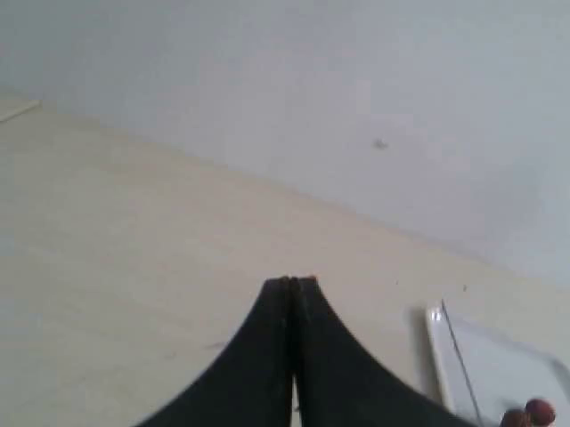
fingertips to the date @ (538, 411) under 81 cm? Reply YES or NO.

YES

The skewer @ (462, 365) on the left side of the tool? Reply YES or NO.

NO

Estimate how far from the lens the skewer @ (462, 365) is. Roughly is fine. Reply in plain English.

The photo places the skewer @ (462, 365) at a depth of 48 cm.

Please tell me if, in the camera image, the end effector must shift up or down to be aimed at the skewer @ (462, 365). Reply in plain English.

In the wrist camera frame, the gripper points at the skewer @ (462, 365) by going down.

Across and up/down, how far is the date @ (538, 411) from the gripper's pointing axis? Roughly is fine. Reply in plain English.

In gripper coordinates, pointing the fingers straight at the date @ (538, 411) calls for a shift of 24 cm right and 27 cm down.

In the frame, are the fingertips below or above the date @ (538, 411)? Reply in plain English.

In the frame, the fingertips are above the date @ (538, 411).

